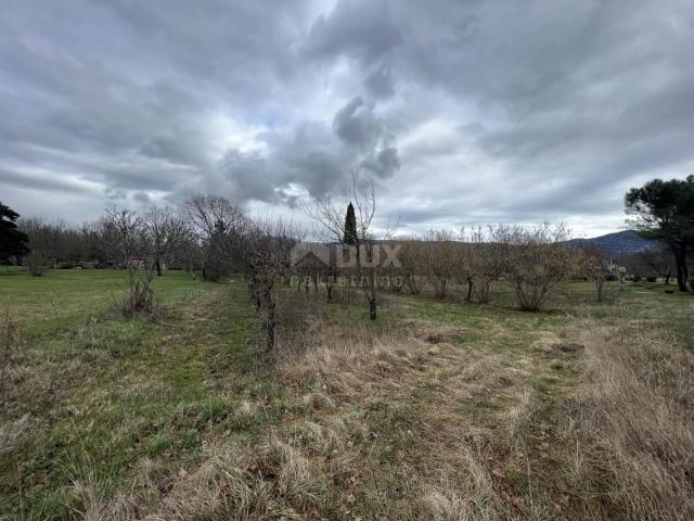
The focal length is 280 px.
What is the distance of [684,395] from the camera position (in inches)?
140

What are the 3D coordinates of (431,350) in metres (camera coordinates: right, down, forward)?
(1.93, 2.05, 6.36)

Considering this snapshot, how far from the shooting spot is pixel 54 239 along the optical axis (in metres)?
42.0

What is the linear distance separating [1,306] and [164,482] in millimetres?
13938

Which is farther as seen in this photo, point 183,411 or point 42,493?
point 183,411

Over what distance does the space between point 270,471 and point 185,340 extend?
19.3ft

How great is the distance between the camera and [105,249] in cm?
1048

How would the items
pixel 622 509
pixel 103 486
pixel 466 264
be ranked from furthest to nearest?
1. pixel 466 264
2. pixel 103 486
3. pixel 622 509

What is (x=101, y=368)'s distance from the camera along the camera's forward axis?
5309 mm

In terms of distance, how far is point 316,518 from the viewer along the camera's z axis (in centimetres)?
224

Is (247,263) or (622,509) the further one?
(247,263)

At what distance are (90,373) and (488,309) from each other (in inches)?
563

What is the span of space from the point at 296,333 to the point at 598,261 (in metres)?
18.6

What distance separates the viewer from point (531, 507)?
2.21 meters

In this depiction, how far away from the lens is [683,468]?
2338 mm

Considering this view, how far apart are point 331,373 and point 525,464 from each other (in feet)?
9.55

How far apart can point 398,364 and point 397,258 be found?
47.0 feet

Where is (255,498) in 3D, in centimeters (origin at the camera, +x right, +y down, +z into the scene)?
(-77, 199, 231)

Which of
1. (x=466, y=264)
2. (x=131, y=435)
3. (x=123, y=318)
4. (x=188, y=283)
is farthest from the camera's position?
(x=188, y=283)

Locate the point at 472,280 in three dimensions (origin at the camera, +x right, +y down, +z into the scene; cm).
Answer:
(724, 116, 1602)

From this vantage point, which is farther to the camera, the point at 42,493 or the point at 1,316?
the point at 1,316

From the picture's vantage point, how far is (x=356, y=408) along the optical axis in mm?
3812

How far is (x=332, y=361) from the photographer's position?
208 inches
